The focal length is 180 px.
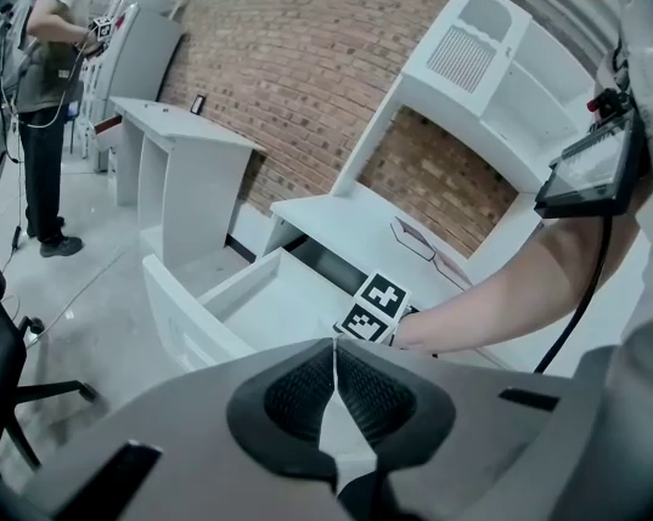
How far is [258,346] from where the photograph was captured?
32.8 cm

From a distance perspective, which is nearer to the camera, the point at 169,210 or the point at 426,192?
the point at 169,210

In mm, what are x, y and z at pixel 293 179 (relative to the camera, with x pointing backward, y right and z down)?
(-988, -191, -465)

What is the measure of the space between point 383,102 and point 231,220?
45.82 inches

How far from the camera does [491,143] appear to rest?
1.475 feet

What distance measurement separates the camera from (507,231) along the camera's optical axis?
57.4 cm

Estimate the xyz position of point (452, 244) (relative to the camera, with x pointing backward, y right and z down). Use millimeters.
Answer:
(-844, 663, -77)

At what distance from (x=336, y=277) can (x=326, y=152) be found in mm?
676

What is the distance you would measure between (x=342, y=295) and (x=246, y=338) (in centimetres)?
23.8

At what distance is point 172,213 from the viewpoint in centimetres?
68.4

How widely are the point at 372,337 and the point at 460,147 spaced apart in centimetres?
94.2

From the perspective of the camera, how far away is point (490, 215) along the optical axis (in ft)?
2.358

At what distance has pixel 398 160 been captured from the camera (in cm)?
77.7

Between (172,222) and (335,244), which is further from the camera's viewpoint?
(172,222)

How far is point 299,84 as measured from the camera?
2.483ft

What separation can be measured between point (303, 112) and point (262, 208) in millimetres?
627

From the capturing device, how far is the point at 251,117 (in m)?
0.907

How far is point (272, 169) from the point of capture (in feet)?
3.289

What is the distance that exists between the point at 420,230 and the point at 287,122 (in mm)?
922

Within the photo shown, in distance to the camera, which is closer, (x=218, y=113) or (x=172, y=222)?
(x=172, y=222)

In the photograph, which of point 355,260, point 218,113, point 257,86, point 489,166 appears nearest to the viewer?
point 355,260

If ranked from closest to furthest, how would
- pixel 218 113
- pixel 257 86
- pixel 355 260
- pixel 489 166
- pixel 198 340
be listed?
pixel 198 340 → pixel 355 260 → pixel 489 166 → pixel 257 86 → pixel 218 113

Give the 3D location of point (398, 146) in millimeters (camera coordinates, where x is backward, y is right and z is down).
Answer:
(-749, 341, -546)
